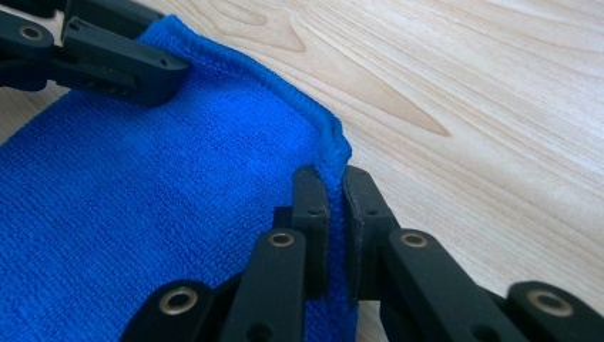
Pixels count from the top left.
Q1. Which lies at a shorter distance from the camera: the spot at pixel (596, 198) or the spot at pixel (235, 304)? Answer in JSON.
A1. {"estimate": "spot at pixel (235, 304)"}

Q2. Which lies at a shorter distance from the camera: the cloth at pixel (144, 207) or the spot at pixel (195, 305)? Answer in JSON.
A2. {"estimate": "spot at pixel (195, 305)"}

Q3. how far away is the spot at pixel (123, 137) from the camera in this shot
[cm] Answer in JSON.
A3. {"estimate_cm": 10.3}

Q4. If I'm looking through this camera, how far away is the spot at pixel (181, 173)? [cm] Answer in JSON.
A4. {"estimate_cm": 9.8}

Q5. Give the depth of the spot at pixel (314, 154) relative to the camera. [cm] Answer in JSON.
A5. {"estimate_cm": 9.9}

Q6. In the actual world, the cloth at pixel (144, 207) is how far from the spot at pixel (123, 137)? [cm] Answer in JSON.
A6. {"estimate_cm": 2.7}

